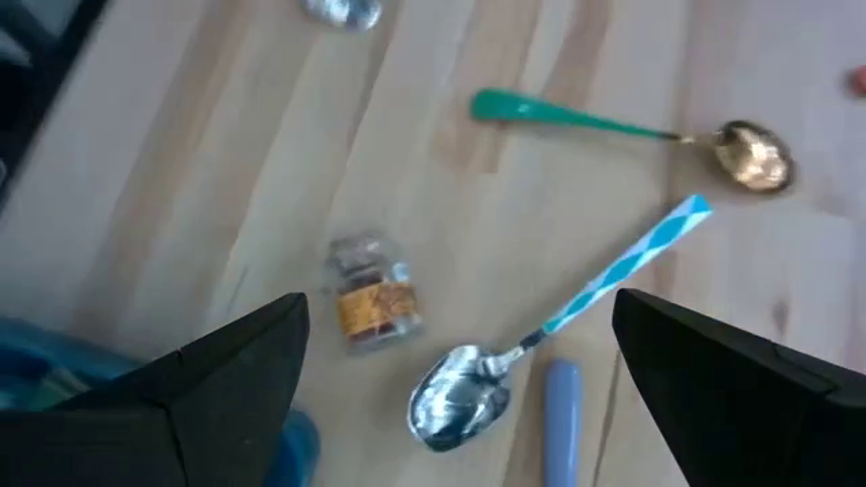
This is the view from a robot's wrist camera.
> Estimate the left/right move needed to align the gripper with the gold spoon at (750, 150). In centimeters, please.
right 17 centimeters
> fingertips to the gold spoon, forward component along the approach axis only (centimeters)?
16 centimeters
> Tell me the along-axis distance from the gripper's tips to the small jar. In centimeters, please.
11 centimeters
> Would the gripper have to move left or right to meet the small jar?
left
